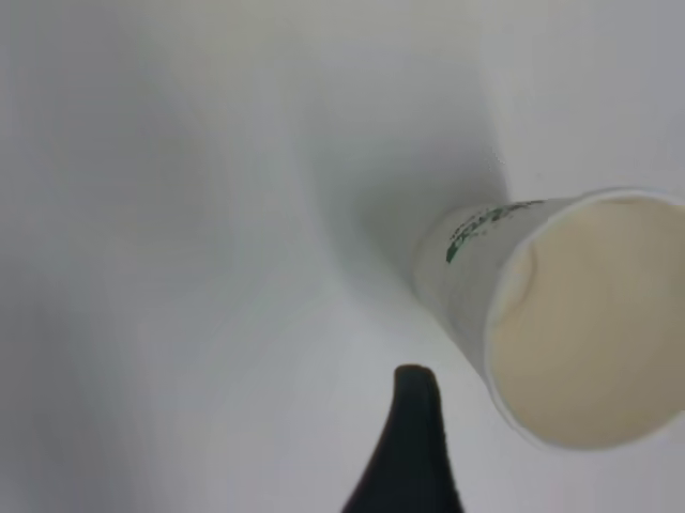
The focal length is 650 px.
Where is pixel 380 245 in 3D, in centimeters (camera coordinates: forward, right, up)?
(31.3, 1.5, 0.9)

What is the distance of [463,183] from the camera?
1.042ft

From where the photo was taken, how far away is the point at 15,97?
0.878 ft

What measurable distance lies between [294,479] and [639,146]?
24.0cm

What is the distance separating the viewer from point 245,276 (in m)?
0.302

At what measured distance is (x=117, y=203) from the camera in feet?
0.930

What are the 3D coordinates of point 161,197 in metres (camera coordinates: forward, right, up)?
(0.287, -0.082, 0.029)

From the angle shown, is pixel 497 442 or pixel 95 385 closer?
pixel 95 385

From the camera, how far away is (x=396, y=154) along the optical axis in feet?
1.006

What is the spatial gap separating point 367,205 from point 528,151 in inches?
3.31

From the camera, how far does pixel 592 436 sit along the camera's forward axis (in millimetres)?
220

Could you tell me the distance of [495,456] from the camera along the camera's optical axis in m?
0.351

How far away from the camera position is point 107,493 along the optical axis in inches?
12.18

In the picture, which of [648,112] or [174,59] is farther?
[648,112]

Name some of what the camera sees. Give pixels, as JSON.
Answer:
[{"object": "cup", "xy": [557, 321]}]

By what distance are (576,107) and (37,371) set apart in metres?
0.278

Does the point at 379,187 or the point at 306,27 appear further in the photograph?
the point at 379,187

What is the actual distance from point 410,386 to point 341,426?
0.225 metres
